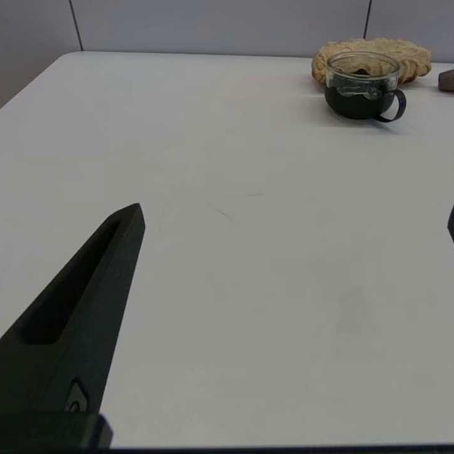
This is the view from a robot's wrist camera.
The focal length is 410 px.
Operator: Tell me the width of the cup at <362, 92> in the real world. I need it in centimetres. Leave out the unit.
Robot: 7.2
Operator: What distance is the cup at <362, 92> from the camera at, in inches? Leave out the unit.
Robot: 16.2
